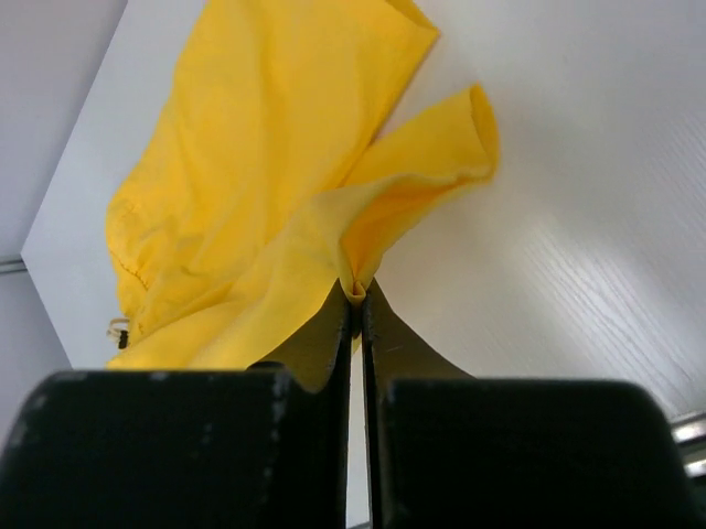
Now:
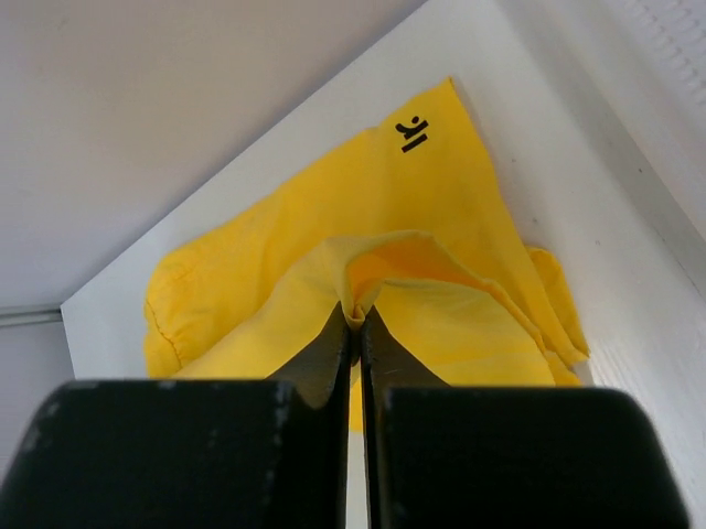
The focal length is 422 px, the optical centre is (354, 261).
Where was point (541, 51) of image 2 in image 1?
out of view
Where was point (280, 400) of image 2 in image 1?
on the gripper
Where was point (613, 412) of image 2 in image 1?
on the gripper
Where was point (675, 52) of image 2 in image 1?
out of view
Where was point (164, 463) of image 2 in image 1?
on the gripper
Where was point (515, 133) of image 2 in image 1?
out of view
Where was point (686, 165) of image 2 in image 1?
out of view
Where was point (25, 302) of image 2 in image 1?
out of view
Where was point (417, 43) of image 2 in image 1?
out of view
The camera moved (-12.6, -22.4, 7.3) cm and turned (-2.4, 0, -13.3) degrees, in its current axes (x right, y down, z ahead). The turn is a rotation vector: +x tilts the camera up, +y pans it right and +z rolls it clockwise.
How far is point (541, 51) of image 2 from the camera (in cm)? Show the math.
In image 1: out of view, so can't triangulate
Depth ≈ 35.7 cm
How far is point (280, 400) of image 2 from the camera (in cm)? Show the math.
In image 1: it moves with the camera, so can't triangulate
Depth ≈ 3.6 cm
